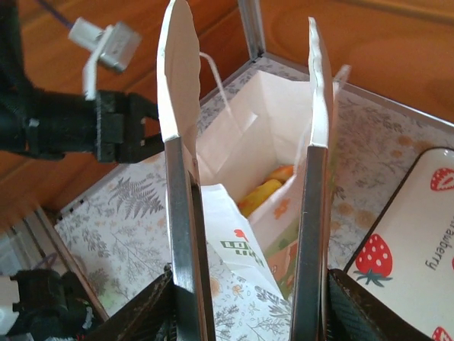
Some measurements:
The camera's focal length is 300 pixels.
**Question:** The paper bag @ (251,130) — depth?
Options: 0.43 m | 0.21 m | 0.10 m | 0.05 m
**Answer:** 0.43 m

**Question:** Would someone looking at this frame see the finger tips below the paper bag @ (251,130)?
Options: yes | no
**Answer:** yes

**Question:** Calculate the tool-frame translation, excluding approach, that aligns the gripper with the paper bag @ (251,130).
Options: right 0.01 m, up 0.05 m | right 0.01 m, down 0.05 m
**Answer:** right 0.01 m, down 0.05 m

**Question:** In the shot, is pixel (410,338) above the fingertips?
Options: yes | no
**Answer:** no

